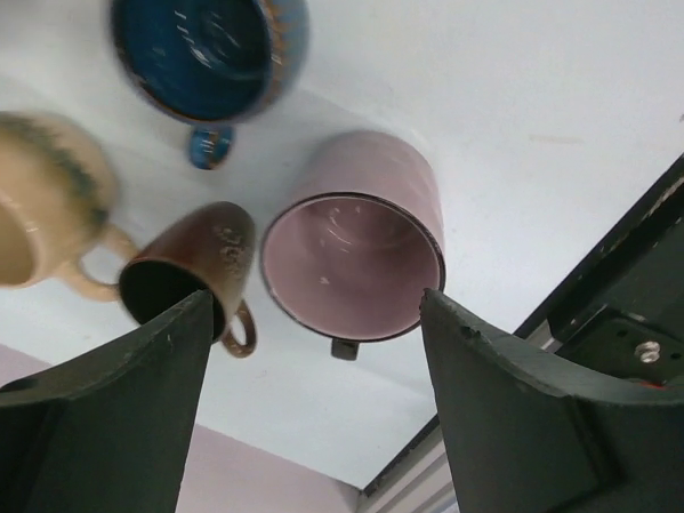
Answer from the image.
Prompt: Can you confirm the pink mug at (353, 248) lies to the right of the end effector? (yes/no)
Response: yes

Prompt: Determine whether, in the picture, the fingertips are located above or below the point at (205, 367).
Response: above

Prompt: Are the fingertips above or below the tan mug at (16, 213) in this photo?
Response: below

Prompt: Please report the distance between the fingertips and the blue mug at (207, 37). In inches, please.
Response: 6.8 in

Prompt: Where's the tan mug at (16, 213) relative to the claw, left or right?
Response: left

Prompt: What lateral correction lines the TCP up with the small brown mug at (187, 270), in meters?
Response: 0.068 m to the left

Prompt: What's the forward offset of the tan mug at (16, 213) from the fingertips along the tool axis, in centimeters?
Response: 8.1 cm

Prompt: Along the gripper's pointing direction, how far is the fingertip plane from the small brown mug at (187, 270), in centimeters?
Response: 5.7 cm

